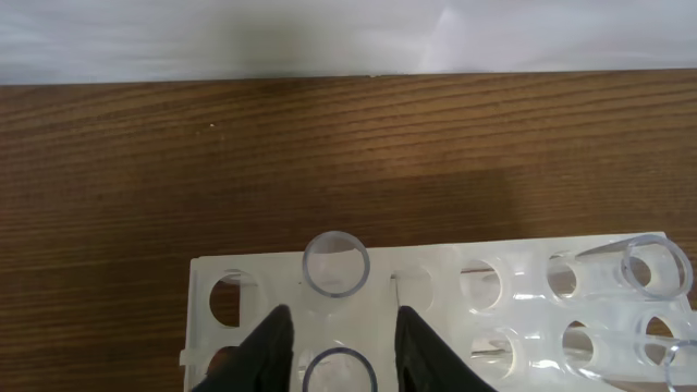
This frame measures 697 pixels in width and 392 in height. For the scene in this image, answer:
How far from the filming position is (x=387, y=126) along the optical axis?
0.805 ft

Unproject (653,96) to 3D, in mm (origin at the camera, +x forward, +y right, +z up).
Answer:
(271, 243, 78)

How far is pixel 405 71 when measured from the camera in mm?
258

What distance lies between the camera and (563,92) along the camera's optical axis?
26.7cm

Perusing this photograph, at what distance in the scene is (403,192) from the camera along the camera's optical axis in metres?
0.231

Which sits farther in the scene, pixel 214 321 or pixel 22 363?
pixel 22 363

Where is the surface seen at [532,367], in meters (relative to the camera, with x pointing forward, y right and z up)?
(0.118, 0.064, -0.057)

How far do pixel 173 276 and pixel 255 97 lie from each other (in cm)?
12.8

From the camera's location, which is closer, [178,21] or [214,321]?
[214,321]

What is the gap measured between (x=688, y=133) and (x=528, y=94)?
0.123m

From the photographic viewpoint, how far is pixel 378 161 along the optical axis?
0.236 meters

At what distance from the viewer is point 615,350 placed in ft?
0.391

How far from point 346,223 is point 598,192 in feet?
0.579

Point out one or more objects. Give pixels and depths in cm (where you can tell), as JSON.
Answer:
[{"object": "clear tube", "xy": [339, 374]}, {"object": "rack", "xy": [218, 271], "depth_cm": 12.4}]

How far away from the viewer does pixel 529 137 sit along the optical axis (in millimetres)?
252

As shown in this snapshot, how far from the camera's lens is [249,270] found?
0.400 ft

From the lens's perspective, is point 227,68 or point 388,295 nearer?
point 388,295
